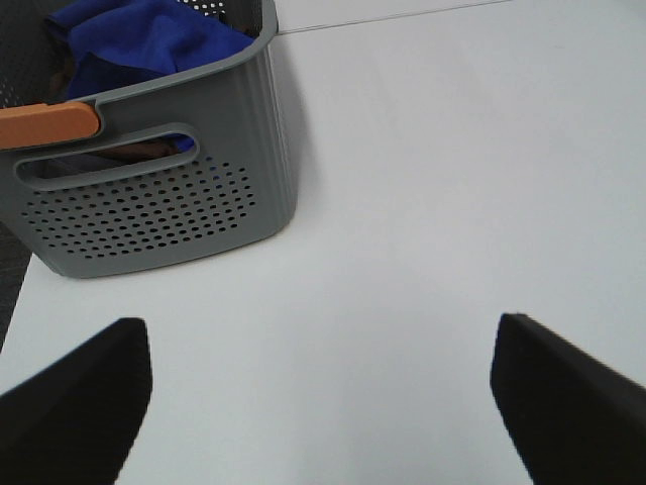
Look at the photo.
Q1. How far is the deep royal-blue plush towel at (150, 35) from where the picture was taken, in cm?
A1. 54.3 cm

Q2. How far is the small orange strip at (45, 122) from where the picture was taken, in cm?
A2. 30.0 cm

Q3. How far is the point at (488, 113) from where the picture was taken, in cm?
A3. 54.8 cm

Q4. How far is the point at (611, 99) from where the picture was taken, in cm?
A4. 54.4 cm

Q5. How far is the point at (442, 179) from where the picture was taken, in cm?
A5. 49.2 cm

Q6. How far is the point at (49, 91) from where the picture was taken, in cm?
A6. 55.7 cm

